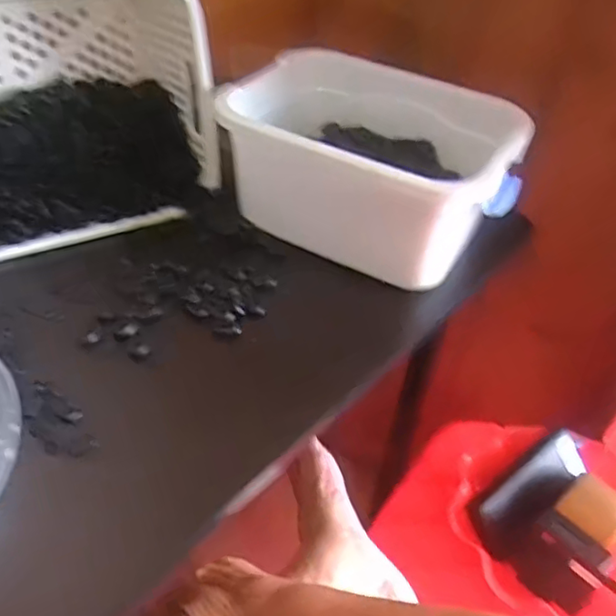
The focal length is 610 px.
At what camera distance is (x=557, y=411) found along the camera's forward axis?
865mm

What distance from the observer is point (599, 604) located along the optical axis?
1.865 feet

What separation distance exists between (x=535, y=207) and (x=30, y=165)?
60.4cm

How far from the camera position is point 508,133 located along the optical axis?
21.90 inches

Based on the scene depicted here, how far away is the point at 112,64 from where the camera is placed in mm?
602

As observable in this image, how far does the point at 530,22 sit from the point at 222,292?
0.47 m

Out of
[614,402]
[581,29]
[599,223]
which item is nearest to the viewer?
[581,29]

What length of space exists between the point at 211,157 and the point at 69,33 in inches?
6.87

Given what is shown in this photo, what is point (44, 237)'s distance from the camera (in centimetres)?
54.9

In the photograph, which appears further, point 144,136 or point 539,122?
point 539,122

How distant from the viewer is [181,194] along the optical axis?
1.950ft

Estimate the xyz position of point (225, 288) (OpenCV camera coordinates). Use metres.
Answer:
(-0.072, -0.017, 0.530)

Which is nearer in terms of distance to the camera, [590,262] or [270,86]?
[270,86]

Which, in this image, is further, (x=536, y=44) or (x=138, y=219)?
(x=536, y=44)

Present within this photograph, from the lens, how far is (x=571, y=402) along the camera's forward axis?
84.5 cm

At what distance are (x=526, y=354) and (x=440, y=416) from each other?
19.1cm

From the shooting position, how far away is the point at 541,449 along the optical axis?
0.68 m

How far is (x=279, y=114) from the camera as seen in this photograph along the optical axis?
1.918ft

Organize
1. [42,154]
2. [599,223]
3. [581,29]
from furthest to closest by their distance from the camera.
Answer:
1. [599,223]
2. [581,29]
3. [42,154]

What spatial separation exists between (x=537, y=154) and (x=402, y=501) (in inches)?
18.37

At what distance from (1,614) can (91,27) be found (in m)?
0.51

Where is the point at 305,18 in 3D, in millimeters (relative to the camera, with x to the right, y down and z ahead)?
(-4, -476, 998)

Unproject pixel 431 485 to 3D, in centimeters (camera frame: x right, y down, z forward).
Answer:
(14.6, 21.1, 72.2)
